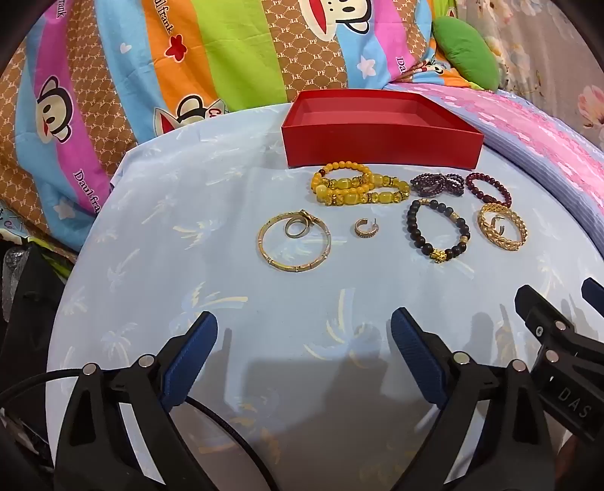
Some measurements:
closest between the spot at (366, 423) and the spot at (189, 126): The spot at (366, 423)
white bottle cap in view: No
the pale blue cloth at (189, 264) vs the spot at (452, 82) closest: The pale blue cloth at (189, 264)
